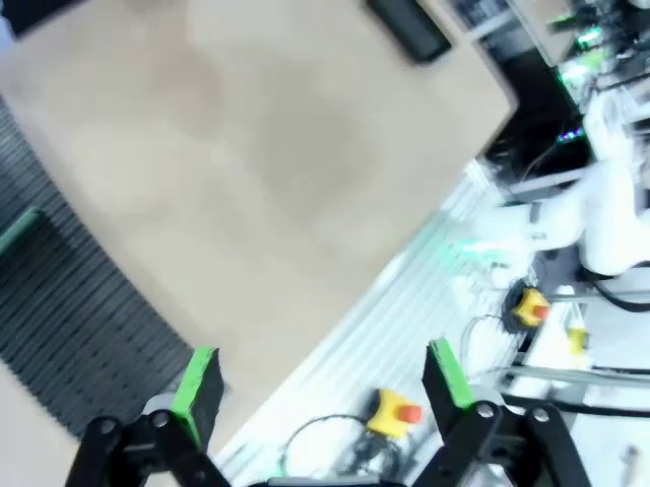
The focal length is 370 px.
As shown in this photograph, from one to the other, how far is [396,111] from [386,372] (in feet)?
1.640

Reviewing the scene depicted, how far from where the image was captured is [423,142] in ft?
1.997

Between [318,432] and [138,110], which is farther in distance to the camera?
[318,432]

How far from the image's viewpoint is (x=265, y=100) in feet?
1.554

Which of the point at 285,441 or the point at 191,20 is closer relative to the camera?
the point at 191,20

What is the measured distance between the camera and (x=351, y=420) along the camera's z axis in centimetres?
65.7

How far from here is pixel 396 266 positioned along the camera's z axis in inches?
29.32

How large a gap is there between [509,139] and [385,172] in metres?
1.812

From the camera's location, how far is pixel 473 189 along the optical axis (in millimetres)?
892

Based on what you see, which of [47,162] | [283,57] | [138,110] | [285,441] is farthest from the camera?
[285,441]

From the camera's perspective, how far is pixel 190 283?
40.8 cm

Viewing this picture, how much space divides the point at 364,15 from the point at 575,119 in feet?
4.898

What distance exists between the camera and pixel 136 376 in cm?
34.3

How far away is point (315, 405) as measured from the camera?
0.629 metres

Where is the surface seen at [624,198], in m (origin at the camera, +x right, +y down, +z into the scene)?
(0.583, -0.099, 0.543)

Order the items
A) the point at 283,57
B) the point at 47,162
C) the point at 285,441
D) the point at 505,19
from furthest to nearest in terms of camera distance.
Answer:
the point at 505,19 → the point at 285,441 → the point at 283,57 → the point at 47,162

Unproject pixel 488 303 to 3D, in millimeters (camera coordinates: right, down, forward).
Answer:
(425, 142, 887)

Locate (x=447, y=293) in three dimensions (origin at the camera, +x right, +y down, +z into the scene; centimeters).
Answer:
(28.2, 10.2, 81.2)

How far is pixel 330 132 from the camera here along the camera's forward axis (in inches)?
20.47

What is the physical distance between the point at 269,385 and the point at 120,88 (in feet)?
1.377

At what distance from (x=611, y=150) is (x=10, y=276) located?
2334 millimetres

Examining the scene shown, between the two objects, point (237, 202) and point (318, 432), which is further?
point (318, 432)

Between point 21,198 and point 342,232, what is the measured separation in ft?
1.357
